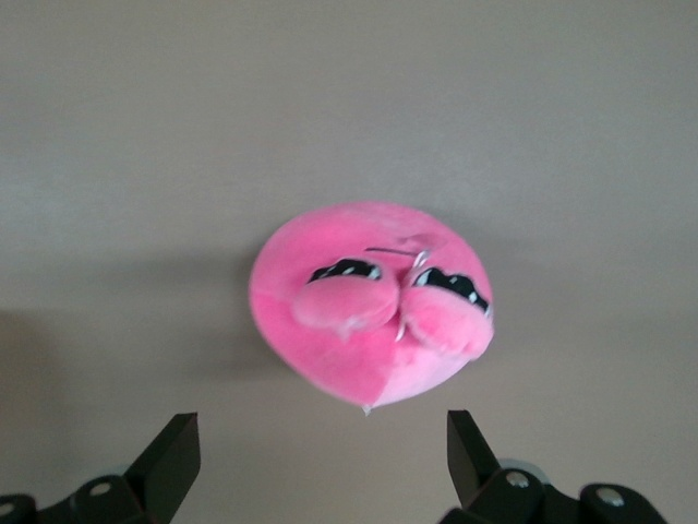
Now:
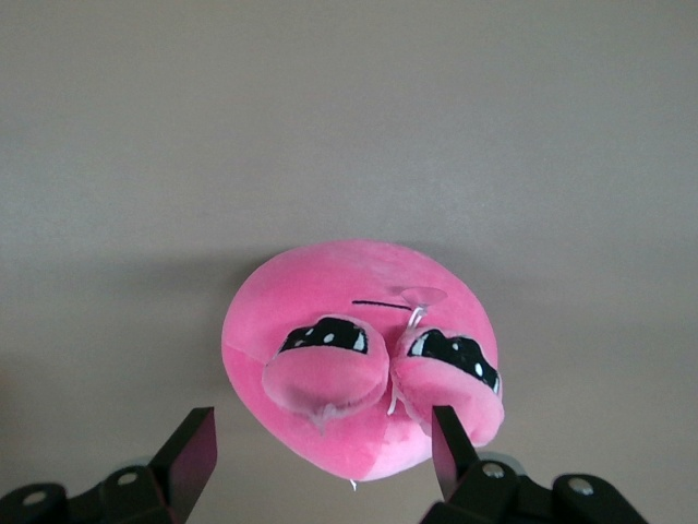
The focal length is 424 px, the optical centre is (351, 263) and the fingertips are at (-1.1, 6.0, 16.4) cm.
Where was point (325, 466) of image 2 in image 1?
[343, 393]
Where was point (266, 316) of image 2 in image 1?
[291, 262]
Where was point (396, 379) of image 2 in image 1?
[403, 305]
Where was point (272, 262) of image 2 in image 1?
[293, 220]
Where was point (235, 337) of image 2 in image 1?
[263, 283]
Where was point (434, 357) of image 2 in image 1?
[435, 285]
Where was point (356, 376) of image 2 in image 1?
[371, 296]
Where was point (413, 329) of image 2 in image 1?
[418, 268]
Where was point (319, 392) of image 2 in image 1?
[343, 308]
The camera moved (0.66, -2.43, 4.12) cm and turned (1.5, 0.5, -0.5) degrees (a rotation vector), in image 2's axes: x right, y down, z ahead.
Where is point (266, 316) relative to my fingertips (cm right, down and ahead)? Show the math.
Match in image 1: (291, 262)
Lens distortion: small
Corrected for the turn = (291, 262) rotated by (-1.5, -0.5, 0.5) degrees = (287, 273)
Shift in y = 273 − 316 = -43 px
Pixels from centre = 273 − 263 = 10 px
Depth = (focal length × move down − pixels from centre × move ahead) ÷ shift = (424 × (-2.43) − 10 × 4.12) ÷ (-43) = (-1030.32 − 41.2) ÷ (-43) = -1071.52 ÷ (-43) = 24.9 cm
Right of the camera = (x − centre x) × depth ÷ focal length = (266 − 351) × 24.9 ÷ 424 = -5.0 cm
Down from the camera = (y − centre y) × depth ÷ focal length = (316 − 263) × 24.9 ÷ 424 = 3.1 cm
Offset = (right, down, depth) − fingertips = (-5.0, 3.1, 24.9) − (-1.1, 6.0, 16.4) = (-3.9, -2.9, 8.5) cm
Between the fingers? no
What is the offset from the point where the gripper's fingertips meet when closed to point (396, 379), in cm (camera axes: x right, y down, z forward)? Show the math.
Match in image 1: (403, 305)
Lens distortion: small
Corrected for the turn = (403, 305) rotated by (-1.5, -0.5, 0.5) degrees = (399, 317)
Shift in y = 317 − 379 = -62 px
Pixels from centre = 317 − 263 = 54 px
Depth = (focal length × move down − pixels from centre × move ahead) ÷ shift = (424 × (-2.43) − 54 × 4.12) ÷ (-62) = (-1030.32 − 222.48) ÷ (-62) = -1252.8 ÷ (-62) = 20.2 cm
Right of the camera = (x − centre x) × depth ÷ focal length = (396 − 351) × 20.2 ÷ 424 = 2.1 cm
Down from the camera = (y − centre y) × depth ÷ focal length = (379 − 263) × 20.2 ÷ 424 = 5.5 cm
Offset = (right, down, depth) − fingertips = (2.1, 5.5, 20.2) − (-1.1, 6.0, 16.4) = (3.2, -0.5, 3.8) cm
Between the fingers? no
